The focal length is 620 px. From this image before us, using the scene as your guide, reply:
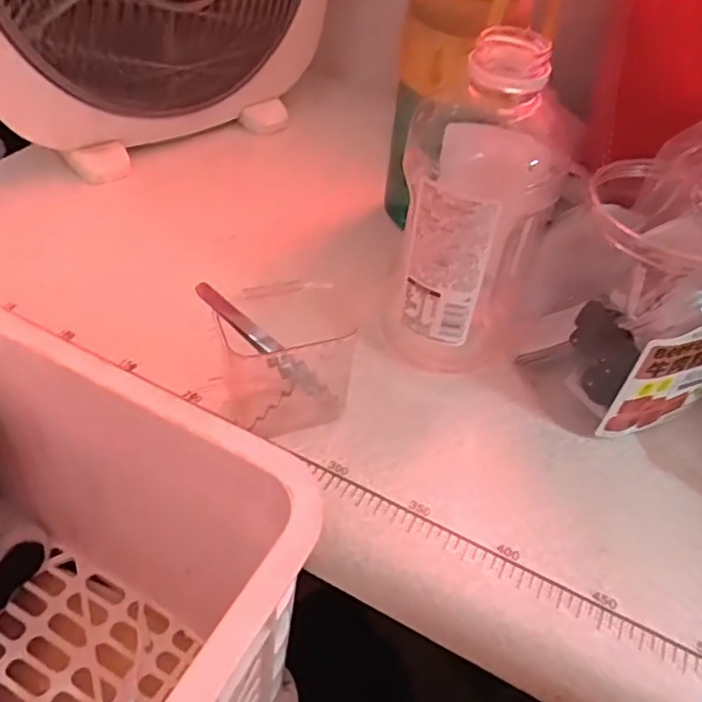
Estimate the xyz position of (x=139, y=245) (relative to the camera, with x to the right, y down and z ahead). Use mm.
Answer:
(-167, -84, 489)

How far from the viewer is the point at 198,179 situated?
54.5 cm

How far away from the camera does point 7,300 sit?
430 millimetres

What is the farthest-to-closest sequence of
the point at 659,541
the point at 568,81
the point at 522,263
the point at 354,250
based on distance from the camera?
the point at 568,81
the point at 354,250
the point at 522,263
the point at 659,541

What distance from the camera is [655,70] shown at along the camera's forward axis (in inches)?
16.07

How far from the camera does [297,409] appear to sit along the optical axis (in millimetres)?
377

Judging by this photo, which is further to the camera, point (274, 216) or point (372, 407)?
point (274, 216)

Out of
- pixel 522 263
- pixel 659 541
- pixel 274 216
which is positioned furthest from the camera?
pixel 274 216

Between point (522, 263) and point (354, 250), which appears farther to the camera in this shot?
point (354, 250)

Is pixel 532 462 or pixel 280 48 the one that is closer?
pixel 532 462

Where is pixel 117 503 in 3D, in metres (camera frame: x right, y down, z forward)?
(-0.155, 0.101, 0.411)

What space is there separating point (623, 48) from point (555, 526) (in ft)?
1.08

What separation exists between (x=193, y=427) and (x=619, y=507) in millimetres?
242

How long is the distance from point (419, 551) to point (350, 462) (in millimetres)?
64

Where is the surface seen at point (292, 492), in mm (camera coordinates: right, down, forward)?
(-27, 65, 286)

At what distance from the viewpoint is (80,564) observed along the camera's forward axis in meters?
0.50

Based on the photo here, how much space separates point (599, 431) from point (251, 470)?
0.21 m

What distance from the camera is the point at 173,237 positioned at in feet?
1.63

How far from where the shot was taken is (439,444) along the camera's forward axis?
1.235 ft

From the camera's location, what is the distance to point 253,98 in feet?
1.97

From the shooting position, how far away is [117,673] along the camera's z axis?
0.45 metres

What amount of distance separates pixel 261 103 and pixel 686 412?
0.47m

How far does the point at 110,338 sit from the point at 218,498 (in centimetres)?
14.5
